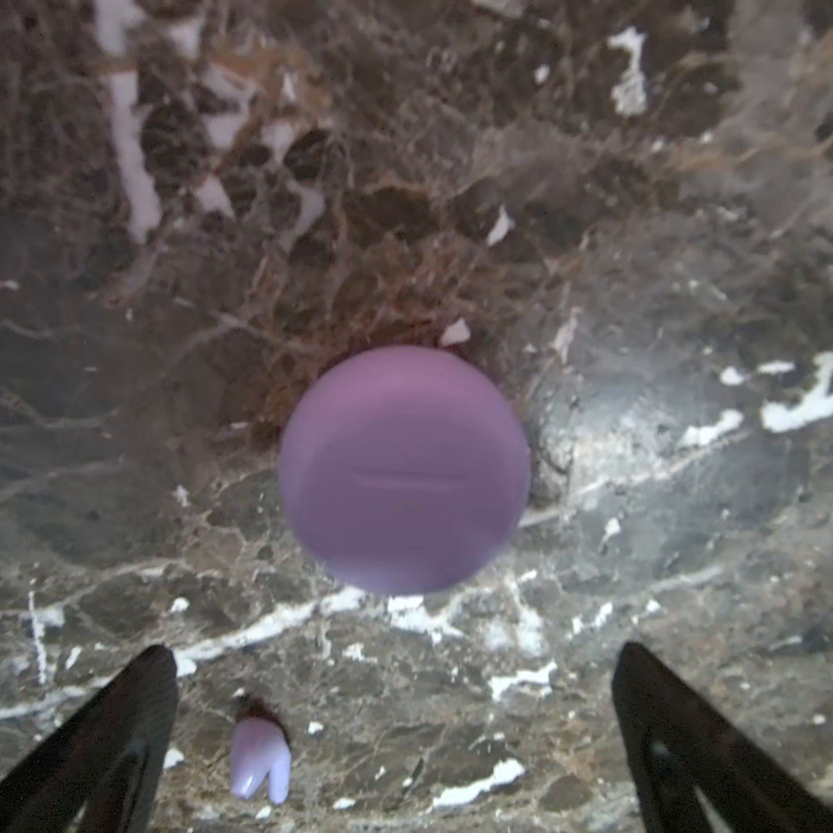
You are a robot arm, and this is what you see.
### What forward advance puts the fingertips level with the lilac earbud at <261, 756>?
About 0.4 inches.

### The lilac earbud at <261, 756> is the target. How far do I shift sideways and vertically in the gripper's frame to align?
1.4 inches left / 1.9 inches down.

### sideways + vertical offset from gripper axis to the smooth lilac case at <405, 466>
0.1 inches right / 1.6 inches up.

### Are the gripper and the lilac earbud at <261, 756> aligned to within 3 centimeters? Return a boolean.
False

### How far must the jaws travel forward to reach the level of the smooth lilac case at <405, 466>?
About 0.3 inches.

